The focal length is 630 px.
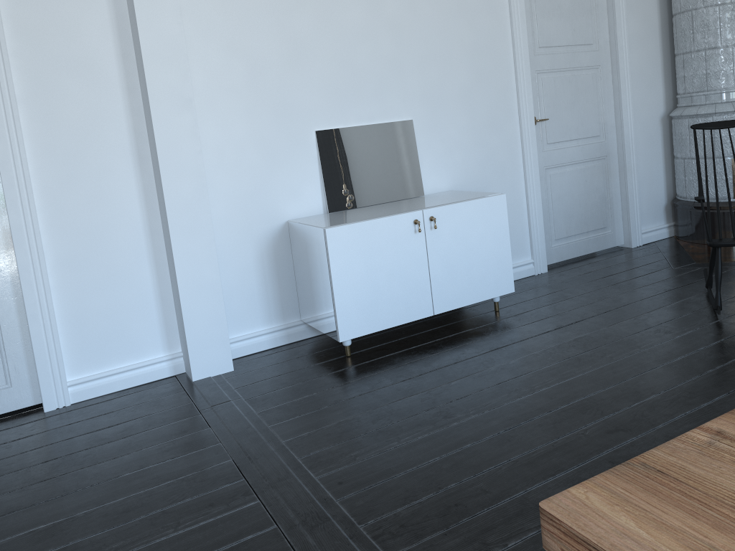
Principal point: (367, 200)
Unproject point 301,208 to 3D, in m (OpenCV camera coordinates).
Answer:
(-0.40, 0.05, 3.80)

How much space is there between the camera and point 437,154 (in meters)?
4.24

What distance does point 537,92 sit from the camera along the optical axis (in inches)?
185

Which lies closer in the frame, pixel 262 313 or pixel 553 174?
pixel 262 313

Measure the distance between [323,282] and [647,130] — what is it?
3.27 metres

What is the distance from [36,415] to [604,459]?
266cm

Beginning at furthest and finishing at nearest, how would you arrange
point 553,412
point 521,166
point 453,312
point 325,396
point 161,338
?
point 521,166 → point 453,312 → point 161,338 → point 325,396 → point 553,412

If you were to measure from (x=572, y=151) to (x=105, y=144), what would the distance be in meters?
3.36

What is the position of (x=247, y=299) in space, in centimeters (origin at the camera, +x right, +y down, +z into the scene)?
(-69, 58, 367)

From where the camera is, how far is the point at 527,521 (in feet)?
6.23

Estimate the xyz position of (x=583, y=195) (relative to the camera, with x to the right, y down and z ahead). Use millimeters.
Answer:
(1702, -37, 4971)

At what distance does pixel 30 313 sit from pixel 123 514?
4.42 feet

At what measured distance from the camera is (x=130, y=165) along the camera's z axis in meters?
3.34

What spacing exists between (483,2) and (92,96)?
2614 mm

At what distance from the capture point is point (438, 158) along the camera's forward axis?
425 centimetres

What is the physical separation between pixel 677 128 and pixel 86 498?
4.79 m

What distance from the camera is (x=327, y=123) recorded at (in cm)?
386

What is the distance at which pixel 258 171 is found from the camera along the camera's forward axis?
3.67 m

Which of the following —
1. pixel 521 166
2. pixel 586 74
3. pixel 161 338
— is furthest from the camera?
pixel 586 74

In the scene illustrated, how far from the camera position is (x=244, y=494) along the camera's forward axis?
7.30 ft

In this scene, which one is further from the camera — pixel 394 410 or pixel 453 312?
pixel 453 312

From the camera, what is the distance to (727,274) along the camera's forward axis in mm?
4126
